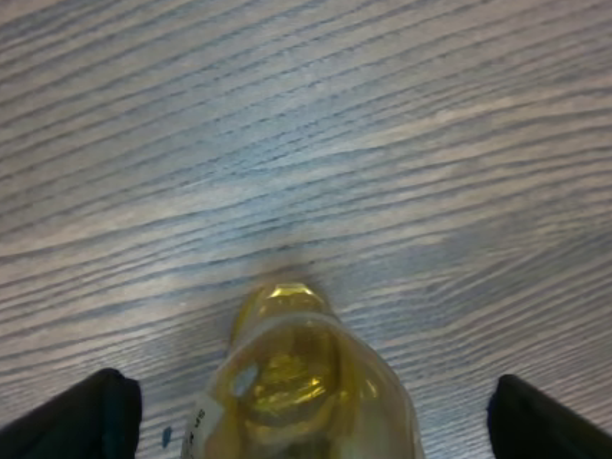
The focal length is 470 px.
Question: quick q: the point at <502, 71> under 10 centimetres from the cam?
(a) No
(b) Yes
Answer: (a)

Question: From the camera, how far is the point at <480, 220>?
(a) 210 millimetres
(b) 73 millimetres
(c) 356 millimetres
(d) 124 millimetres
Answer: (a)

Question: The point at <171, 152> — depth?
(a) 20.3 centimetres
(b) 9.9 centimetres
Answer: (a)

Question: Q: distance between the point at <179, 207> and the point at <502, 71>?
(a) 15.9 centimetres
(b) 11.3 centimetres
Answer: (a)

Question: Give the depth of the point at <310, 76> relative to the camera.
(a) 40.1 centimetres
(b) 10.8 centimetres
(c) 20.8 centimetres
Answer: (c)

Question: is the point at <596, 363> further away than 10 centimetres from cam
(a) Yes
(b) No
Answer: (a)

